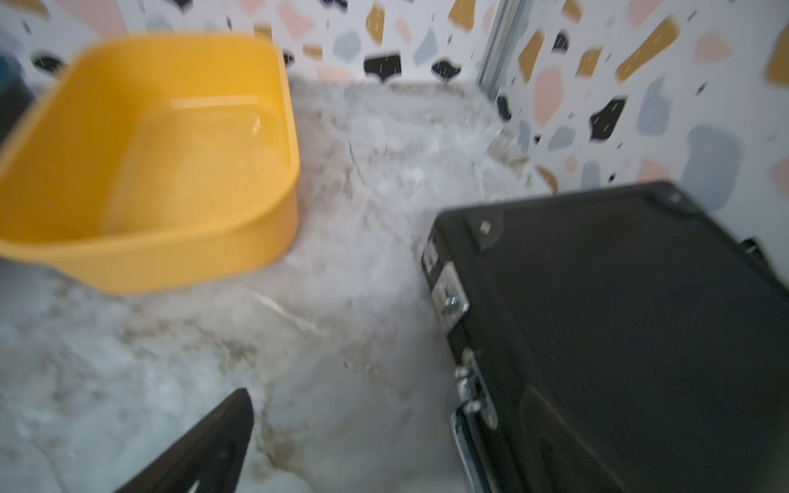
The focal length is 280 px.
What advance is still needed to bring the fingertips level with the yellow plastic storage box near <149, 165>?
The yellow plastic storage box near <149, 165>: 0.179 m.
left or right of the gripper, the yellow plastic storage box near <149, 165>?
That's left.
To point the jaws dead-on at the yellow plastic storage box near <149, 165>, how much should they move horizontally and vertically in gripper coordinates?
The gripper should go 0.209 m left and 0.038 m up.
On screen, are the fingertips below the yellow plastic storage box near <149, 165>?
Yes.
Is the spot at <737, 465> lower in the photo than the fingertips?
Yes.
